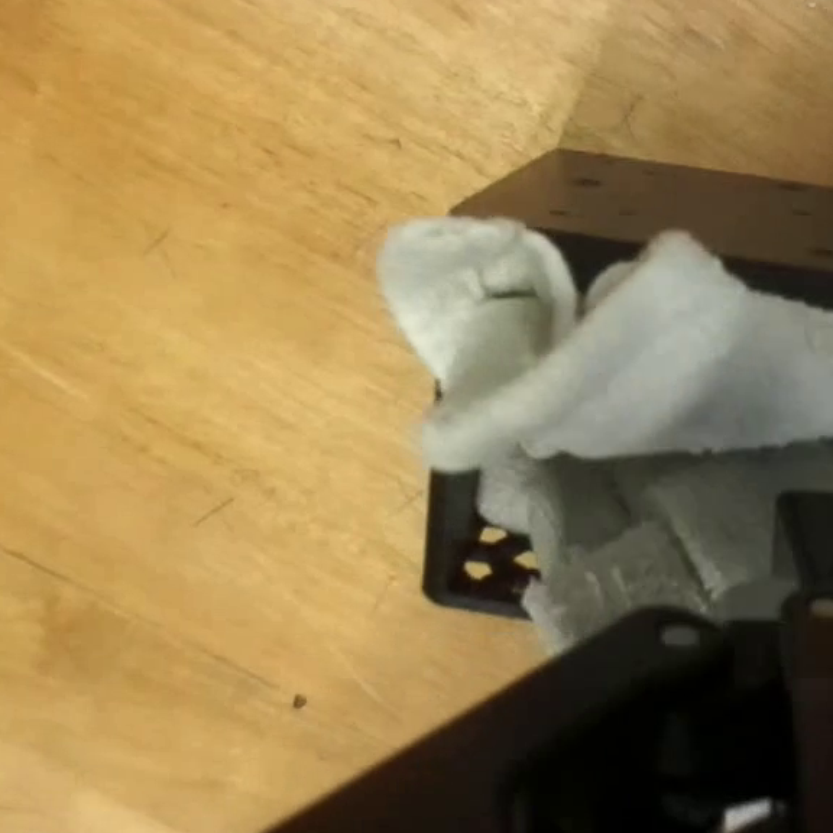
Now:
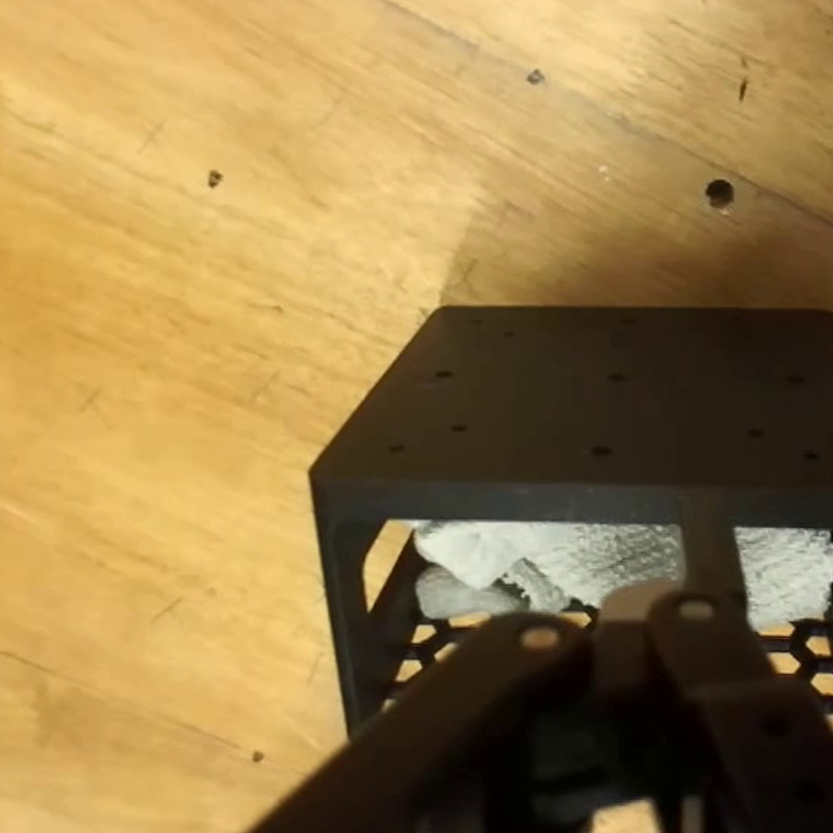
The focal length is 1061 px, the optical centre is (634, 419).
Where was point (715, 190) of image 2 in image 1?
out of view
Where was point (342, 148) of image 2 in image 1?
out of view
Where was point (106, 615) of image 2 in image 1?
[140, 513]
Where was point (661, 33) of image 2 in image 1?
out of view
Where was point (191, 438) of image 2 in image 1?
[271, 299]
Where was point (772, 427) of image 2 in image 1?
moved
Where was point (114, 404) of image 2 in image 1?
[185, 249]
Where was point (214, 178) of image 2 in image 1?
out of view
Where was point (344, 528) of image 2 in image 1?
moved
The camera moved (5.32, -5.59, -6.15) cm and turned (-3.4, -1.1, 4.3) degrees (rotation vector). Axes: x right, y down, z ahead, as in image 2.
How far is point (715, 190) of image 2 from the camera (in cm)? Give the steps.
Match in image 1: out of view, so can't triangulate
Estimated depth ≈ 34.3 cm
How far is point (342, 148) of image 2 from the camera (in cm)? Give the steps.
Match in image 1: out of view, so can't triangulate
Estimated depth ≈ 34.6 cm
